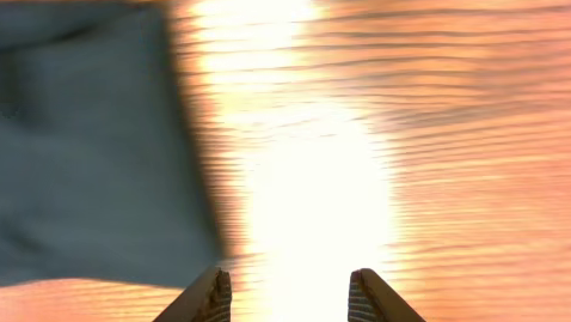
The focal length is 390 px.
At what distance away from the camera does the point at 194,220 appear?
0.26m

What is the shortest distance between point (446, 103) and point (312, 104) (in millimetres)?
65

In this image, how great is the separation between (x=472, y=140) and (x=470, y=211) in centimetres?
4.6

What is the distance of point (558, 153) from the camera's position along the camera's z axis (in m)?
0.19

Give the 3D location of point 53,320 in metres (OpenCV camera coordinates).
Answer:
(-0.213, 0.146, 0.359)

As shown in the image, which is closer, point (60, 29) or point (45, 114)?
point (60, 29)

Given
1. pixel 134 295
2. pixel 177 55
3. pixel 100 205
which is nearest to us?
pixel 177 55

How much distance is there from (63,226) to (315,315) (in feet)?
0.64

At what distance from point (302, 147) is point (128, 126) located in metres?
0.10

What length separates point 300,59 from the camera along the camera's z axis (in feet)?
0.61

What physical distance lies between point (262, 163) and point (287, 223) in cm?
4.6

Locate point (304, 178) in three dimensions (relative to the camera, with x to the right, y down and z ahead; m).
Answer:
(0.011, 0.010, 0.224)

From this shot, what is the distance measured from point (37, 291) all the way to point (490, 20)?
39.0 centimetres

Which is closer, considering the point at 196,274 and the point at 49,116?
the point at 49,116

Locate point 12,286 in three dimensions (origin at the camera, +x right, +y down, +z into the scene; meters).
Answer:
(-0.238, 0.109, 0.340)

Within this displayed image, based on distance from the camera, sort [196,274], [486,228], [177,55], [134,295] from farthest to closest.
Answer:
[134,295], [196,274], [486,228], [177,55]

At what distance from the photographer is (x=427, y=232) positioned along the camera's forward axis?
231 mm

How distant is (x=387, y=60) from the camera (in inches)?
7.02

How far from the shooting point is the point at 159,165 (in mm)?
237

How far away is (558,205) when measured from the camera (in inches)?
8.12

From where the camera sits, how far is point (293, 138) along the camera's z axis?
210 millimetres

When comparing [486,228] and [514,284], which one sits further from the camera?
[514,284]

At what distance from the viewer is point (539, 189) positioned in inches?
7.99
